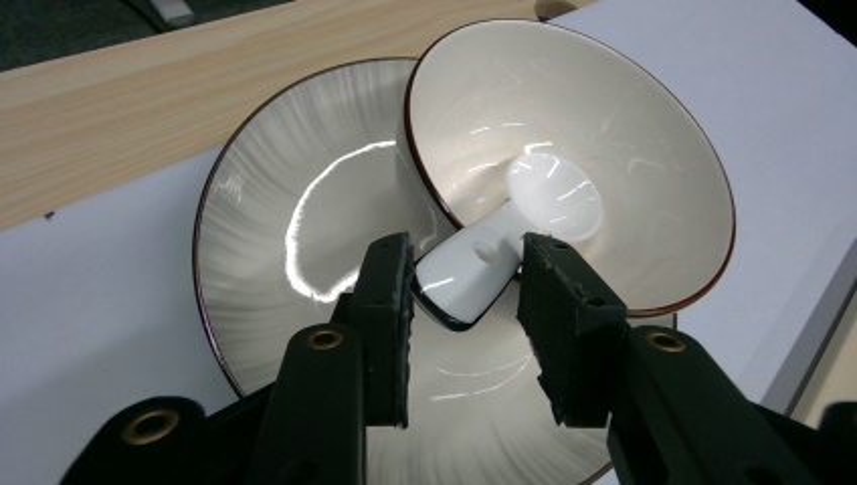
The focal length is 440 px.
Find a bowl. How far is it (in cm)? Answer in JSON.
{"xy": [522, 89], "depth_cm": 17.4}
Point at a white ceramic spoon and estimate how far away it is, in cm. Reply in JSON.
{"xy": [542, 180], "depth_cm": 17.0}
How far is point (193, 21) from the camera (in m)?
1.092
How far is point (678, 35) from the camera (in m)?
0.344
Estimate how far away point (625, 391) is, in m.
0.071
